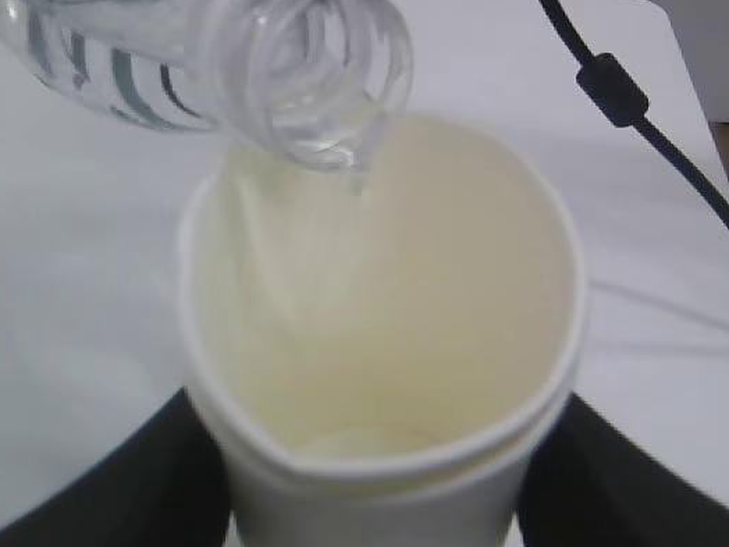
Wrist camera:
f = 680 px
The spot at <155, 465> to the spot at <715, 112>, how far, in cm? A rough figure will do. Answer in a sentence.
Between the spot at <155, 465> and the spot at <715, 112>, the distance is 178 centimetres.

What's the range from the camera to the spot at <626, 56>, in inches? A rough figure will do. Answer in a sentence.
Measured from the camera, the spot at <626, 56> is 19 inches away.

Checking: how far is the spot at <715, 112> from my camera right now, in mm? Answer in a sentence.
The z-distance from the camera to the spot at <715, 112> is 1603 millimetres.

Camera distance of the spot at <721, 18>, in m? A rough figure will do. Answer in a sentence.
The spot at <721, 18> is at a depth of 1.44 metres.

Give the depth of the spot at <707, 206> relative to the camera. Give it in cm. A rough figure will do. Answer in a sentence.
The camera sees the spot at <707, 206> at a depth of 34 centimetres.

